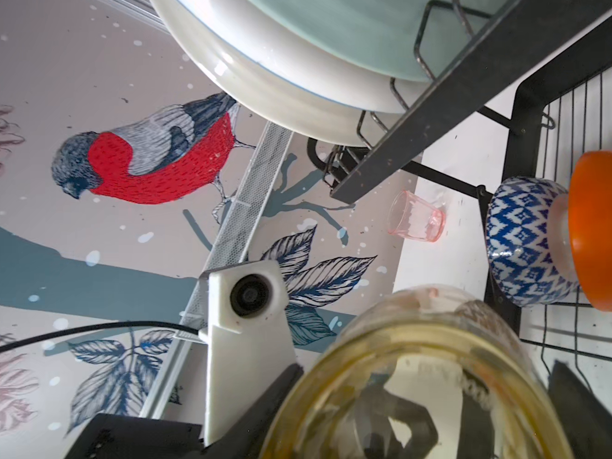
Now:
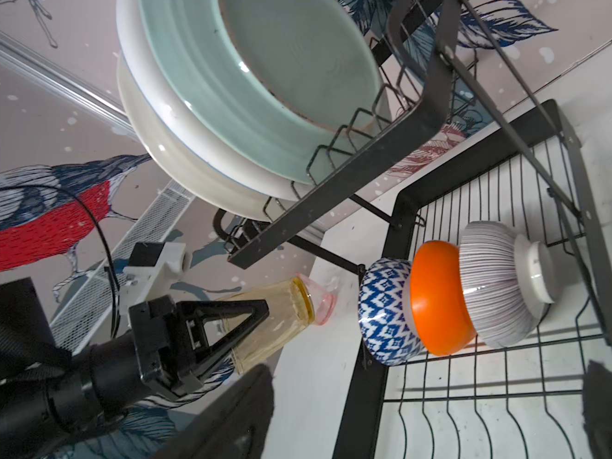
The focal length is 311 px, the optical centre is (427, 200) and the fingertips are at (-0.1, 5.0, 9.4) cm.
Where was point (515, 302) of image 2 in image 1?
out of view
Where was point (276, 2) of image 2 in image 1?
out of view
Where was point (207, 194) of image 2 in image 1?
[289, 120]
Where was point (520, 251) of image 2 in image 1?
out of view
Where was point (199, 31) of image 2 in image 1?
out of view
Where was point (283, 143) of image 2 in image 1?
[373, 6]
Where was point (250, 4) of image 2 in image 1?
out of view
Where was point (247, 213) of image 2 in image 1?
[339, 138]
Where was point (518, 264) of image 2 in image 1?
out of view
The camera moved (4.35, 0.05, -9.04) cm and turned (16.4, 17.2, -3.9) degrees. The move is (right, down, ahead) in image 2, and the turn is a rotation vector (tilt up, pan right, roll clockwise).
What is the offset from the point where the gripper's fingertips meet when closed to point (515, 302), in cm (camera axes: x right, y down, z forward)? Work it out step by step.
Match in image 1: out of view, so can't triangulate
Depth by eye ~ 24.8 cm
Right of the camera ~ 7.0 cm
Down from the camera ~ 7.6 cm
Offset = (right, down, depth) - fingertips = (7.0, 7.6, 24.8) - (-0.1, 5.0, 9.4) = (7.1, 2.6, 15.4) cm
Between the fingers? no
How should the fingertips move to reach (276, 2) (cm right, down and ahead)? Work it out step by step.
Match in image 1: out of view, so can't triangulate
Depth by eye ~ 22.9 cm
Right of the camera ~ -11.2 cm
Down from the camera ~ -13.8 cm
Offset = (right, down, depth) - fingertips = (-11.2, -13.8, 22.9) - (-0.1, 5.0, 9.4) = (-11.1, -18.8, 13.5) cm
Between the fingers? no
